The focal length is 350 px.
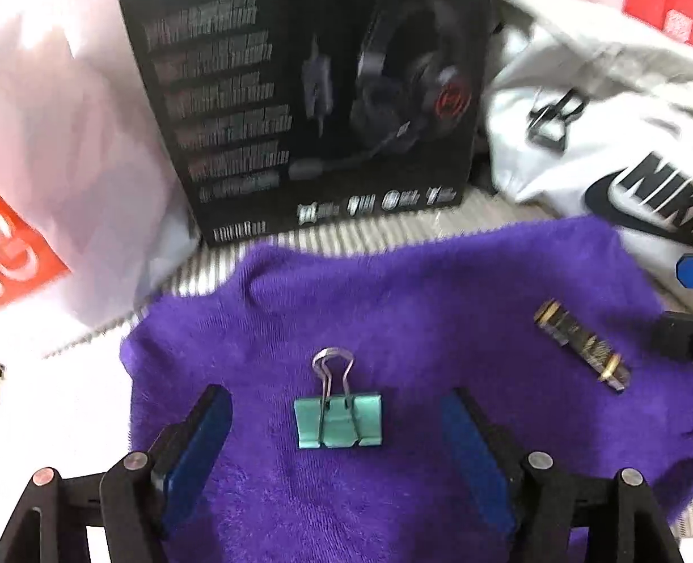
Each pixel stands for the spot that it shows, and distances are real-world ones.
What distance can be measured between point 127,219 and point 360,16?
0.181 metres

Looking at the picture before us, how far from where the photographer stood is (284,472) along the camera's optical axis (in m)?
0.155

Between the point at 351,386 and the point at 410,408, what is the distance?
3.5cm

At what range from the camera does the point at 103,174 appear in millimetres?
152

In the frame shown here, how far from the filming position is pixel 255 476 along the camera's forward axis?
15.3 centimetres

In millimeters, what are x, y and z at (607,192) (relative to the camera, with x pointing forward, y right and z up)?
(197, 191, 68)

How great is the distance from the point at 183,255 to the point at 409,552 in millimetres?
247

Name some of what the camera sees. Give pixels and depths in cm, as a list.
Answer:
- teal binder clip [338, 420]: 15.9 cm
- purple towel [400, 541]: 13.1 cm
- black headset box [309, 76]: 17.3 cm

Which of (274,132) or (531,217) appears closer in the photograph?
(274,132)

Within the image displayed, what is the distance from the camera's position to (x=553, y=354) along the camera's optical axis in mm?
187

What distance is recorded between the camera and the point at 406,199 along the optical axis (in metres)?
0.262

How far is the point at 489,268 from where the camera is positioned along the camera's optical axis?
0.698 ft

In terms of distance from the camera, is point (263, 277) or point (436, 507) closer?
point (436, 507)

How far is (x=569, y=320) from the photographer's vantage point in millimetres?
191

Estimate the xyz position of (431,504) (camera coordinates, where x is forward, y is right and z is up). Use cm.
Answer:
(14.2, 4.2, -10.9)

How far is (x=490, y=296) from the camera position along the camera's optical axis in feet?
0.700

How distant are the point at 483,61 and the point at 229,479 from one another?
0.287 metres

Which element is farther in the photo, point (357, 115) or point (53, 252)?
point (357, 115)
